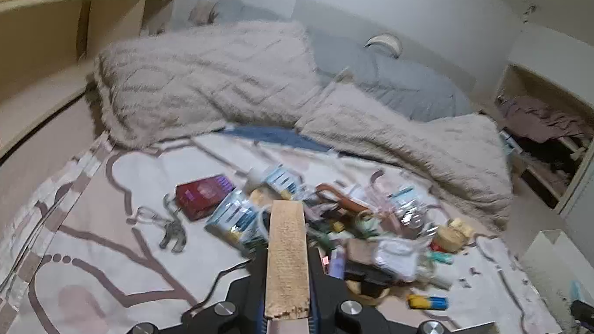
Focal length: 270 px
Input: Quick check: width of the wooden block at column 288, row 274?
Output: 1.7 centimeters
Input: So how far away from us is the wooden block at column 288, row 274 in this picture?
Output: 10.3 centimeters
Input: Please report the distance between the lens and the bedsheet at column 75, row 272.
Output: 21.1 centimeters
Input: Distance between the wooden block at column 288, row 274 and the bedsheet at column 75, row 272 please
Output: 25.5 centimeters
